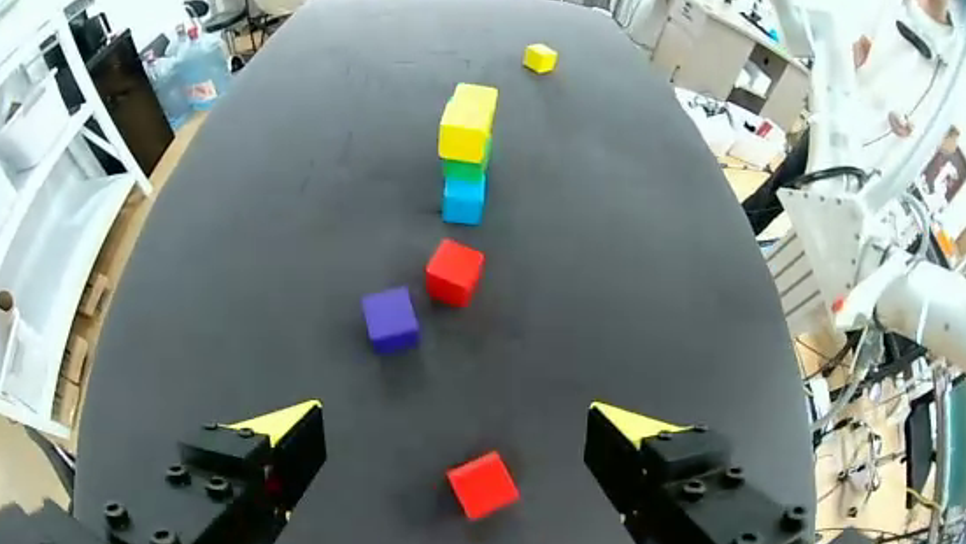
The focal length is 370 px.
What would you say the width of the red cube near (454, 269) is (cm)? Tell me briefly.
Roughly 3.5 cm.
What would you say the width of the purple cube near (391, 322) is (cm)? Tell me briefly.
Roughly 3.0 cm.
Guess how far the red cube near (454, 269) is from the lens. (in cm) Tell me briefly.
Around 24.5 cm.
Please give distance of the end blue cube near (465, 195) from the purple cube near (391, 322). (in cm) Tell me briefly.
About 11.5 cm, straight-line.
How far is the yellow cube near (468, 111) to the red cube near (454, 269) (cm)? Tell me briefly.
11.1 cm or so.
